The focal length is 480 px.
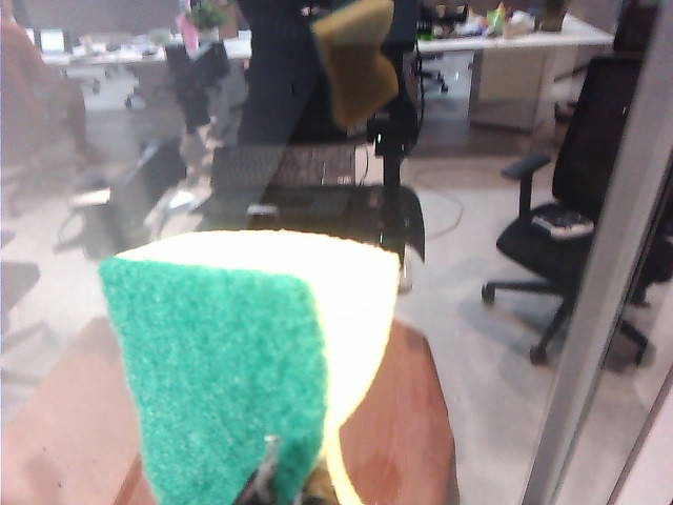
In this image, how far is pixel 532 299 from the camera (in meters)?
2.139

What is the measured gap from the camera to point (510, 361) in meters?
1.842

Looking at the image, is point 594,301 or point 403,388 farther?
point 403,388

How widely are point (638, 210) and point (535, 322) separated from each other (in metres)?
1.828

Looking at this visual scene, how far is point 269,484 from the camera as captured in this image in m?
0.084

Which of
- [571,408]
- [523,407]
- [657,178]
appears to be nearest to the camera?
[657,178]

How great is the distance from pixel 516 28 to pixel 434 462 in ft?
11.139

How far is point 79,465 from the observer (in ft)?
2.506

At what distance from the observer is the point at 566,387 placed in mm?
431

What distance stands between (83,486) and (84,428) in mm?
113

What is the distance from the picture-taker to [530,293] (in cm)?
216.7

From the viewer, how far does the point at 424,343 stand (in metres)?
0.967

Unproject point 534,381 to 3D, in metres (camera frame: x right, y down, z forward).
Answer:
(0.703, 0.477, 1.758)

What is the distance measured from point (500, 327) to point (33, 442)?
5.512ft

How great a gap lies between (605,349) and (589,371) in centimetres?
2.8

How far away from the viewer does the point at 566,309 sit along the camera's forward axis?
6.232 ft

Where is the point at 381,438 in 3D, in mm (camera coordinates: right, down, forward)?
(63, 307, 787)

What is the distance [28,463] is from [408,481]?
0.606 m

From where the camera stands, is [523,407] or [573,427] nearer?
[573,427]

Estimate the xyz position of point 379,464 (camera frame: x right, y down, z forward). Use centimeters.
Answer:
(5.7, 33.3, 74.9)

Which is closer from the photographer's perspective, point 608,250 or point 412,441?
point 608,250

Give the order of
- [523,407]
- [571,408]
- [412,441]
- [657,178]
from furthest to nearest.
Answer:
[523,407] > [412,441] > [571,408] > [657,178]

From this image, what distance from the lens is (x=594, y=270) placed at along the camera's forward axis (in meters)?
0.360
